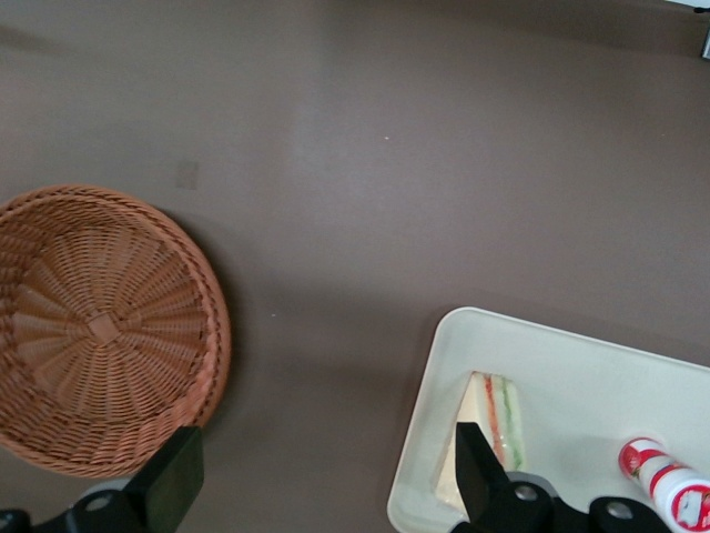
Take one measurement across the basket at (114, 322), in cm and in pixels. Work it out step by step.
Actual size ≈ 28.4 cm
Edge pixels: (115, 192), (115, 475)
Size in the image = 475 − 192 = 283 px
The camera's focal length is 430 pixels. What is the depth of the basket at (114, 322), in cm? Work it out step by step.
Depth = focal length × actual size / size in the image = 430 × 28.4 / 283 = 43.2 cm
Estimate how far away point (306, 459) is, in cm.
48.1
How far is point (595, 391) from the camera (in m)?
0.46
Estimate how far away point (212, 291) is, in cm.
40.9
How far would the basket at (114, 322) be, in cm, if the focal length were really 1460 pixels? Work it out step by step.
Depth = focal length × actual size / size in the image = 1460 × 28.4 / 283 = 146.5 cm
